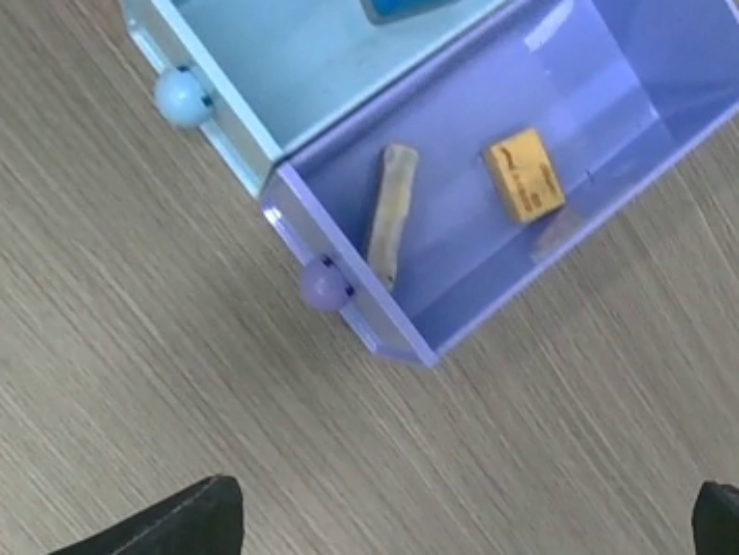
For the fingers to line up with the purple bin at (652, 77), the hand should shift 0.075 m right.
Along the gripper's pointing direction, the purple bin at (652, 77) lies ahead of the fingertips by 0.241 m.
